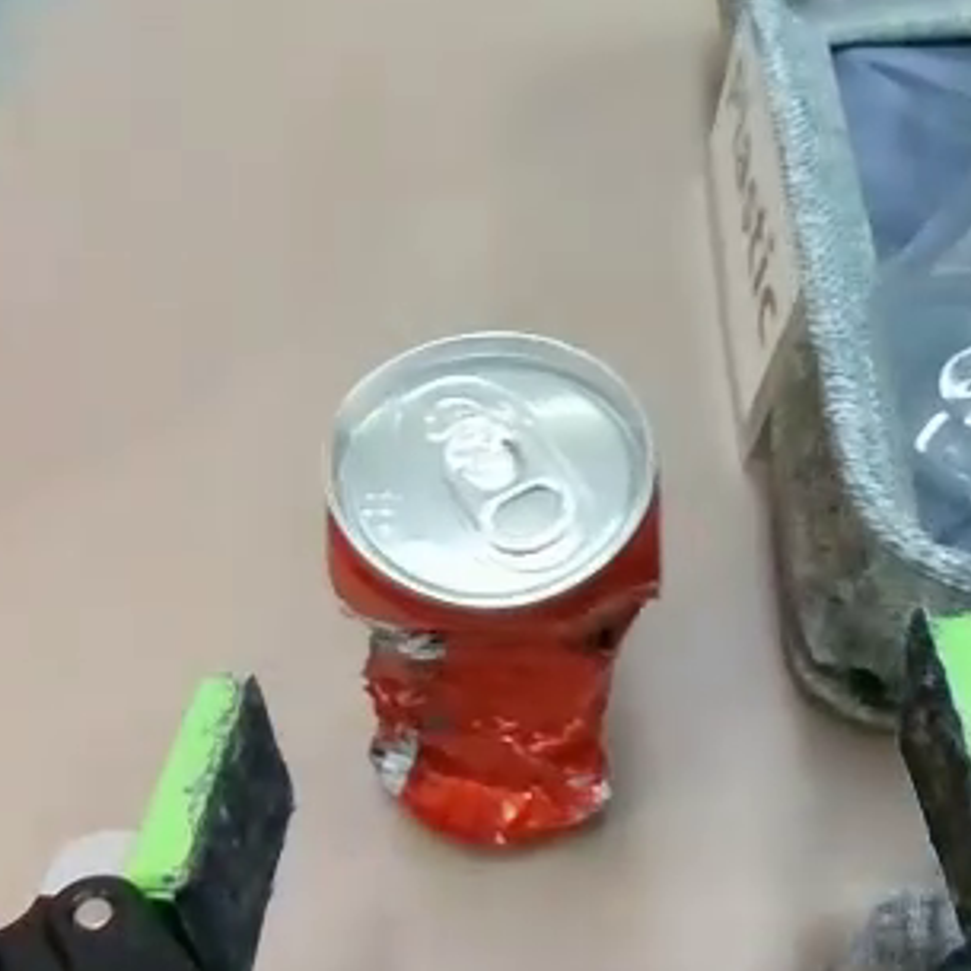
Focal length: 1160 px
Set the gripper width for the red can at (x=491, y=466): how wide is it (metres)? 0.051 metres
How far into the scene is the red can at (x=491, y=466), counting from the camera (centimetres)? 17.5 centimetres
